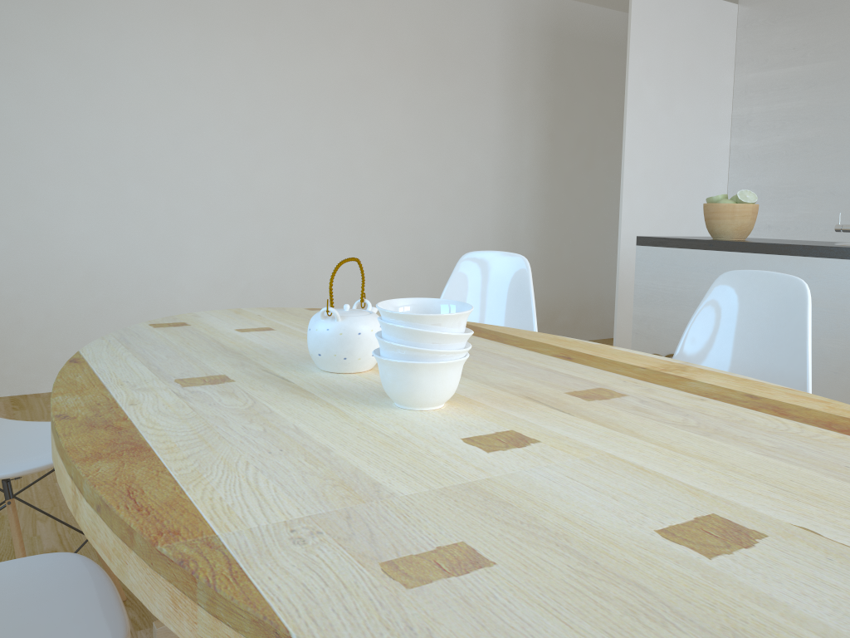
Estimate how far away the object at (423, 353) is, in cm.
114.9
